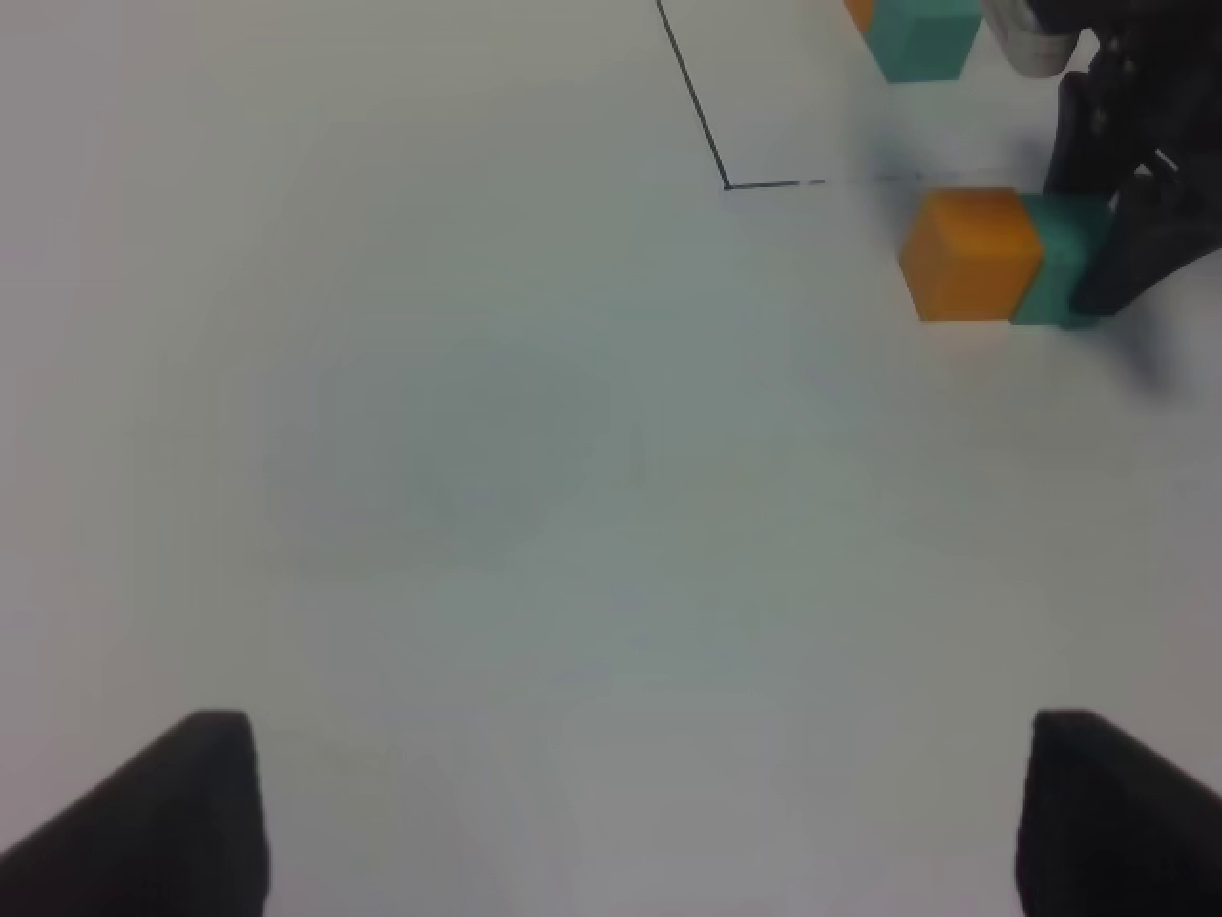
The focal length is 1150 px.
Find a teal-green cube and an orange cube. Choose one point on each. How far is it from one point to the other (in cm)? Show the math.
Teal-green cube: at (1072, 224), depth: about 47.6 cm
Orange cube: at (969, 258), depth: about 46.8 cm
Difference in the image plane: about 4.6 cm
Depth difference = 47.6 - 46.8 = 0.8 cm
Straight-line distance = sqrt(difference in the image plane^2 + depth difference^2) = sqrt(4.6^2 + 0.8^2) = 4.7 cm
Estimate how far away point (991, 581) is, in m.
0.417
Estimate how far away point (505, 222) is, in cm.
50.5
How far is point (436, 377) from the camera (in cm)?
44.9
